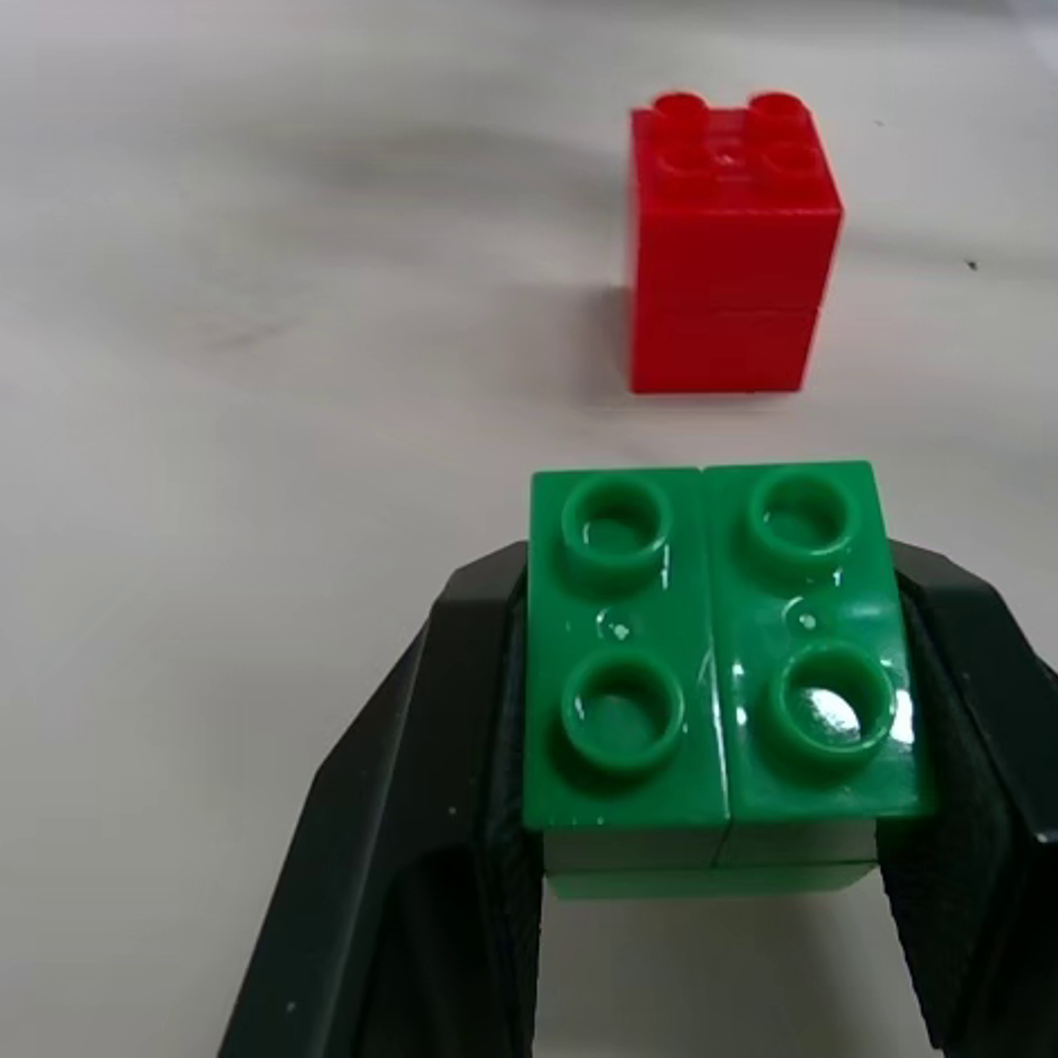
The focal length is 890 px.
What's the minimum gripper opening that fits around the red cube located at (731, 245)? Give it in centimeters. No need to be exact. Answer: I'd put it at 3 cm.
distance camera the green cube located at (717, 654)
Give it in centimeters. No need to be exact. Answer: 7 cm, roughly.
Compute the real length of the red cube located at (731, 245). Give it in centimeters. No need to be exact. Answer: close to 5 cm
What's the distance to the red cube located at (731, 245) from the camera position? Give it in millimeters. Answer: I'd say 132 mm.
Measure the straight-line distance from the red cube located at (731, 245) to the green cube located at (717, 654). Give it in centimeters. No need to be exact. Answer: I'd say 8 cm.
